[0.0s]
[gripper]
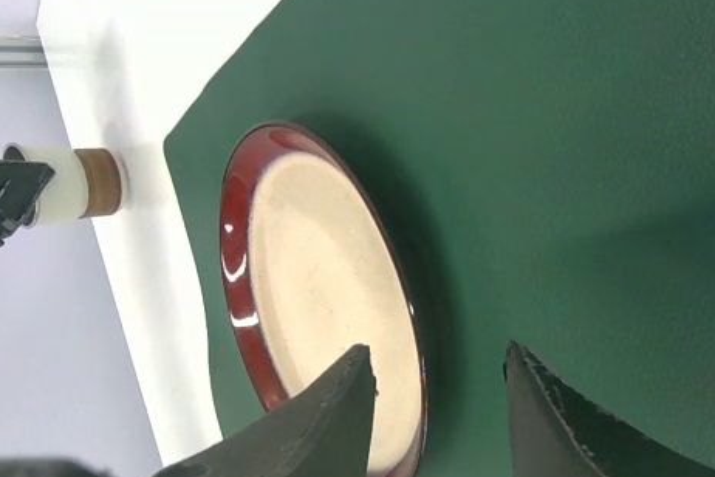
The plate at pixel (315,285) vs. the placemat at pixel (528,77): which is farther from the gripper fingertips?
the plate
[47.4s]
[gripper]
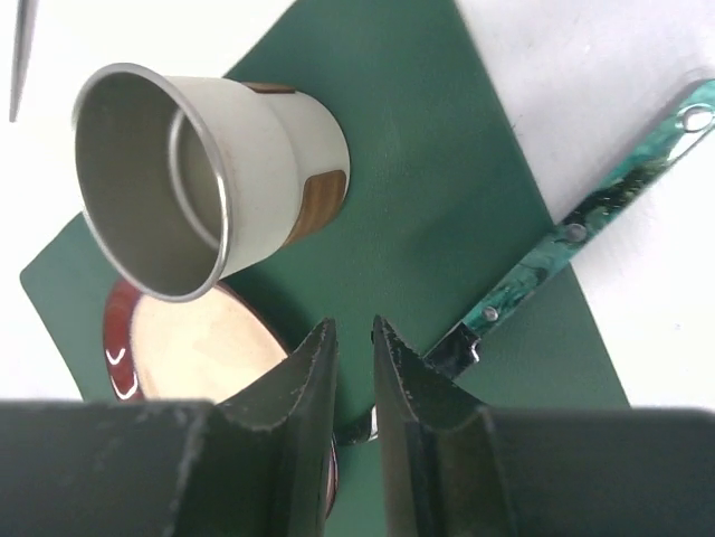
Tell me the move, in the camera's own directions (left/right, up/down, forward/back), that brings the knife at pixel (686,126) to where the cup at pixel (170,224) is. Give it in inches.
left by 7.1 in, down by 1.0 in, forward by 2.0 in
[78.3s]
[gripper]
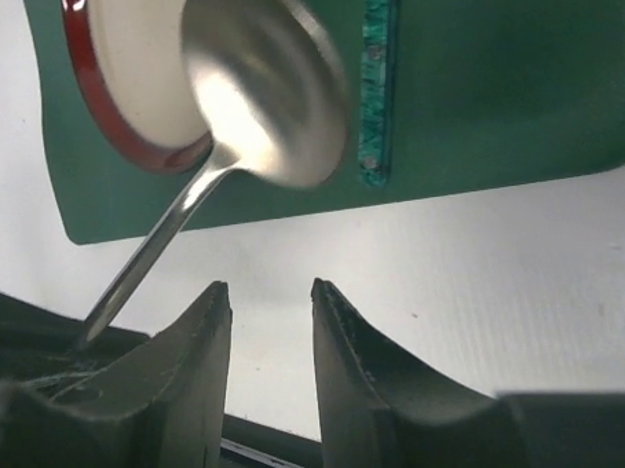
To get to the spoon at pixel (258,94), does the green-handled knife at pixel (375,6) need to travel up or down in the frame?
down
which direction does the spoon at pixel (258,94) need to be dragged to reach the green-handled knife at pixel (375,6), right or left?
right
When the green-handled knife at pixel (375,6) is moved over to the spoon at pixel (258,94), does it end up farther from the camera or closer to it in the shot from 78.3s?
closer
